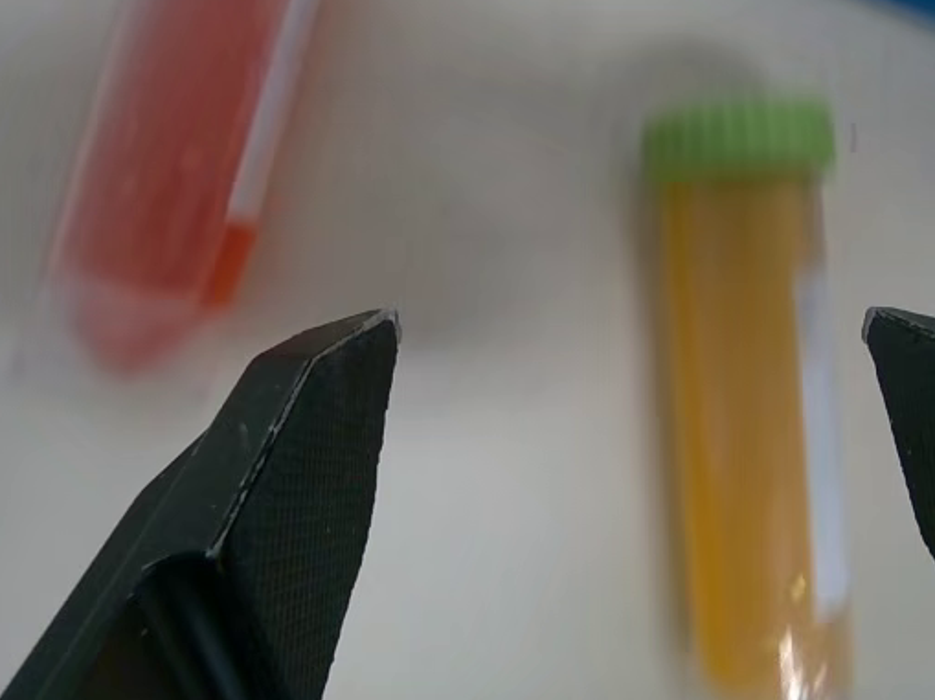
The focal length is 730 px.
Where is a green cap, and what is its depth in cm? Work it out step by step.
Position in the image: (781, 133)
Endpoints: (735, 101), (740, 178)
Span in pixels = √((740 - 735)² + (178 - 101)²) = 77 px
Physical span ≈ 1.4 cm
Depth = focal length · physical span / span in pixels = 730 · 1.4 / 77 = 13.3 cm
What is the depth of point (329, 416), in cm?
7.7
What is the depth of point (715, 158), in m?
0.131
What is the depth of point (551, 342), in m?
0.144
